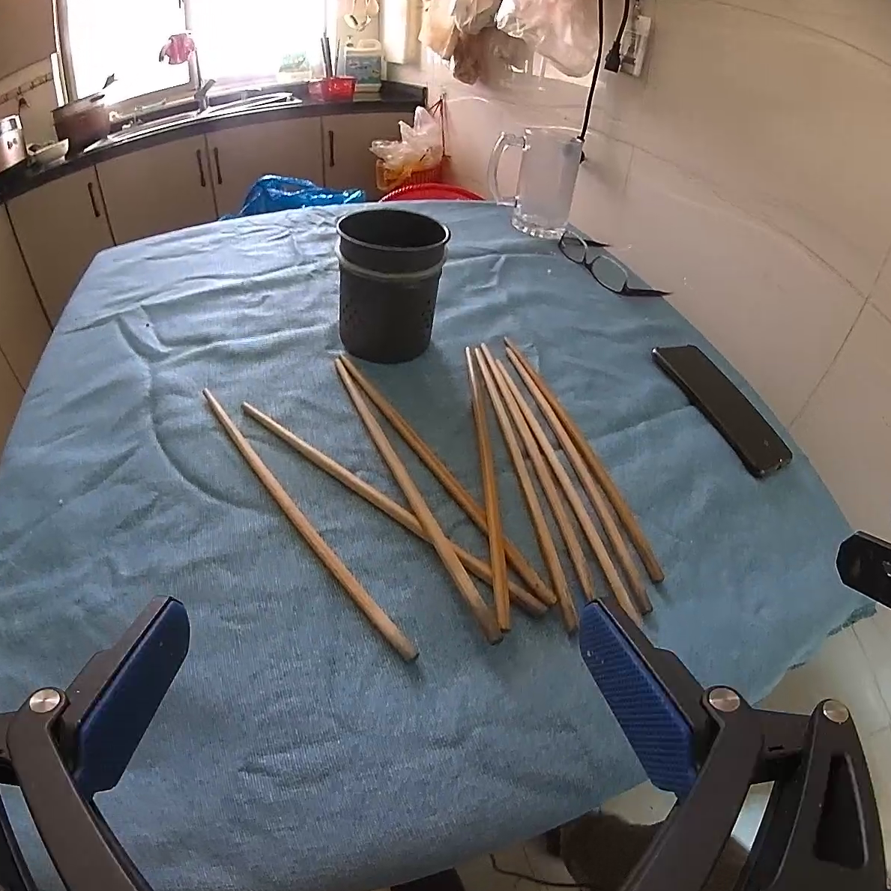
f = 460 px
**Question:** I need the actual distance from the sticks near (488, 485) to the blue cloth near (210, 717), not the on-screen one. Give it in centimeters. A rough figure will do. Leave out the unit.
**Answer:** 20

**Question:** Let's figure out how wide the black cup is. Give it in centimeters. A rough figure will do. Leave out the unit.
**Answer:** 7

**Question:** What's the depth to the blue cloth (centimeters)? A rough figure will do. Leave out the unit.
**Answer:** 18

